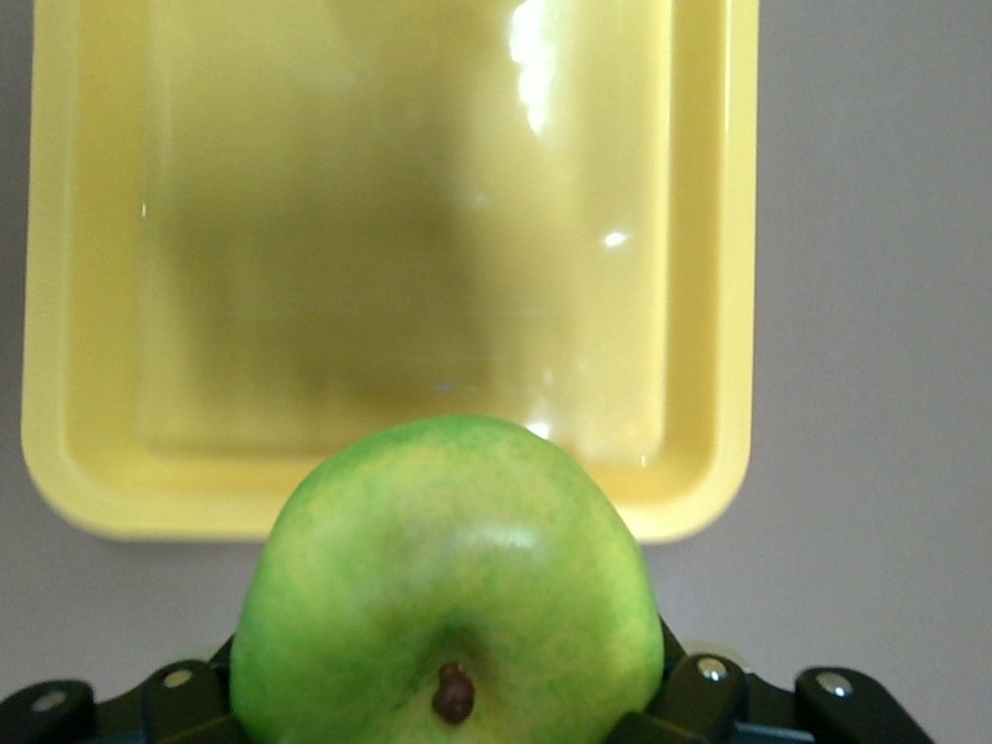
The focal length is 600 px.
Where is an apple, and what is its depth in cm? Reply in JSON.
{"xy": [450, 589], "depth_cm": 9.4}
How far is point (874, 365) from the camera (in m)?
0.258
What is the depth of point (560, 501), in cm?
10.2
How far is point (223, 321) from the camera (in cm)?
23.6
